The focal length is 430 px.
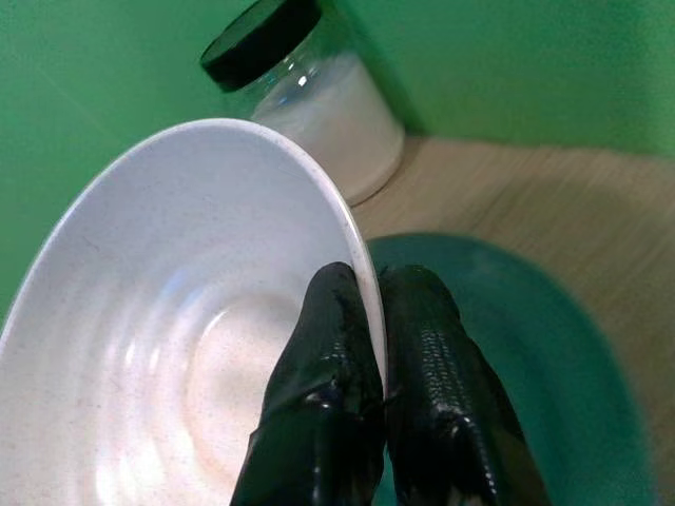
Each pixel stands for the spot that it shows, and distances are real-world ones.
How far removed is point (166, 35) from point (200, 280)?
0.251 m

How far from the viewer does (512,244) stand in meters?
0.241

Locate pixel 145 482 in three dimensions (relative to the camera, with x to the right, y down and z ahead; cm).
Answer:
(-6.9, 8.2, 15.1)

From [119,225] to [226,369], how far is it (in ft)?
0.221

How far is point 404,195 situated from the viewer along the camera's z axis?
323 mm

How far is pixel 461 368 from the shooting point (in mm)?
62

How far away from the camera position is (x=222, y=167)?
0.459ft

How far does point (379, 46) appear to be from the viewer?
0.294 m

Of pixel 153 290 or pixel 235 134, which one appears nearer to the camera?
pixel 235 134

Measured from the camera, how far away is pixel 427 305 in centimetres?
7.1

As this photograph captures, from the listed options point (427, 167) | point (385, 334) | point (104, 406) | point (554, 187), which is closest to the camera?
point (385, 334)

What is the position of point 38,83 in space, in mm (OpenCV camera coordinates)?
(-216, -119, 303)

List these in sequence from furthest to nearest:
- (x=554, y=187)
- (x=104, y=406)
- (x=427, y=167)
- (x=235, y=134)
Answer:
(x=427, y=167), (x=554, y=187), (x=104, y=406), (x=235, y=134)

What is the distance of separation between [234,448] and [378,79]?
10.87 inches

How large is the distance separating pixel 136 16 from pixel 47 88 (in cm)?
8.3

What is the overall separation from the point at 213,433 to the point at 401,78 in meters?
0.260

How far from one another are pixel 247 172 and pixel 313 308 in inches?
2.89

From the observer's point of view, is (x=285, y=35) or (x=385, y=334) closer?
(x=385, y=334)

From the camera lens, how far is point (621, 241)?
0.674ft

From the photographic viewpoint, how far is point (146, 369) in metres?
0.167

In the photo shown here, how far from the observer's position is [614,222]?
0.700 feet

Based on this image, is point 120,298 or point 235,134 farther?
point 120,298

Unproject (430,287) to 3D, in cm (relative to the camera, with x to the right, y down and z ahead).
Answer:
(1.6, 0.7, 7.6)
